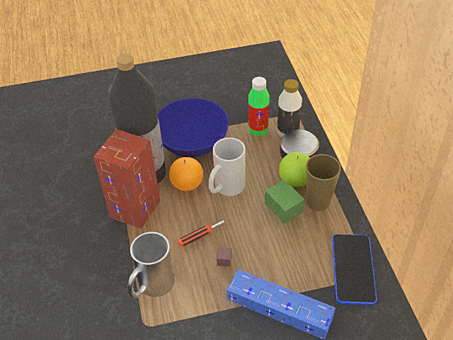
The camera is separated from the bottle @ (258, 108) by 53.1 in.
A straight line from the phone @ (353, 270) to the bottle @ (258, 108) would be 16.3 in long.
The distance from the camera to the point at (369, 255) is 46.4 in.
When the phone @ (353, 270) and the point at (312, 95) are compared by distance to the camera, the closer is the phone @ (353, 270).
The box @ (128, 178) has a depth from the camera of 44.5 in.
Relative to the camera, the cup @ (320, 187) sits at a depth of 47.1 in.
